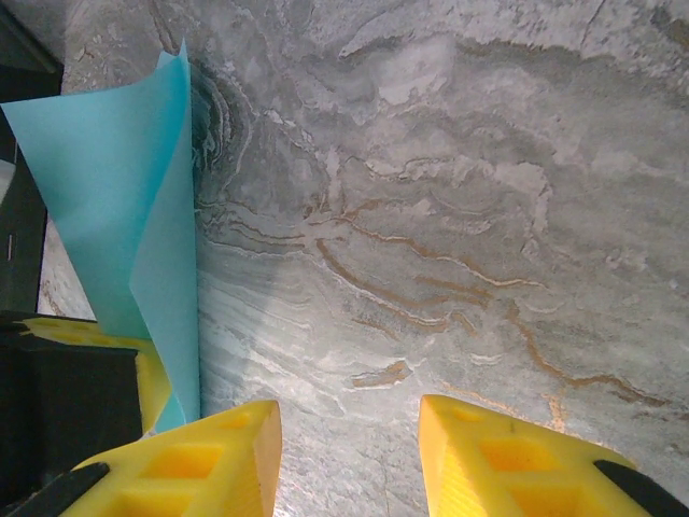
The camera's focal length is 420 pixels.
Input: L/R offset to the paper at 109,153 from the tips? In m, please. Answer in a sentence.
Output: That's 0.088 m left.
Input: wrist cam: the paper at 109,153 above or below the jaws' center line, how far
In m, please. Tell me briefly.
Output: 0.042 m up relative to the gripper axis.
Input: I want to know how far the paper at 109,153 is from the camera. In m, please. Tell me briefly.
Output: About 0.153 m from the camera.
